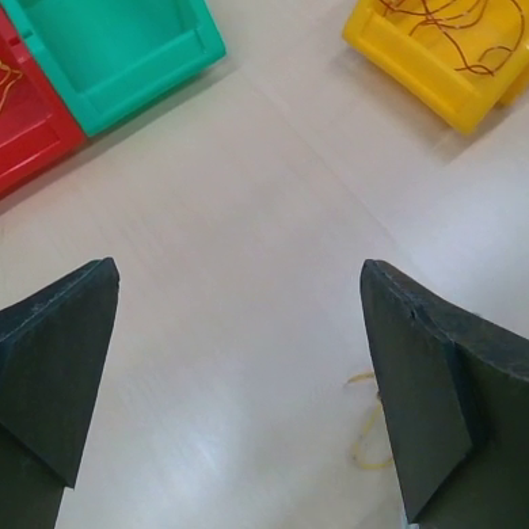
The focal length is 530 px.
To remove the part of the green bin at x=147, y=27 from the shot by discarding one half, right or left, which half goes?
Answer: Left
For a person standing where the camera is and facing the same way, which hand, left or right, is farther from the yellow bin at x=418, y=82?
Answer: Left
